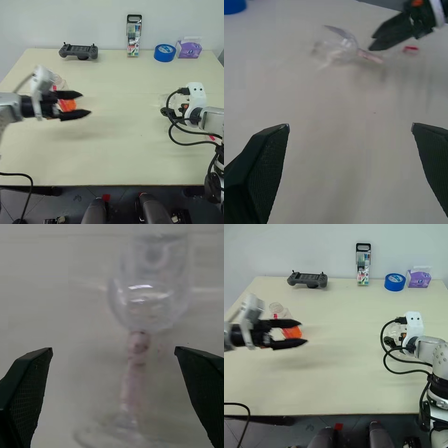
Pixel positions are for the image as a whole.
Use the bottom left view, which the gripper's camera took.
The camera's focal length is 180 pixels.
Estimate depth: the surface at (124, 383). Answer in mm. The camera is 145 mm from the surface at (124, 383).
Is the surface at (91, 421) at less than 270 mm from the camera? Yep.
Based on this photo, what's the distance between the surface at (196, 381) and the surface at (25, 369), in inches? Roughly 2.9 in.
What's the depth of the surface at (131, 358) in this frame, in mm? About 152 mm from the camera.
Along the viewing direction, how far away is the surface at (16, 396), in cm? Depth: 5.8 cm.
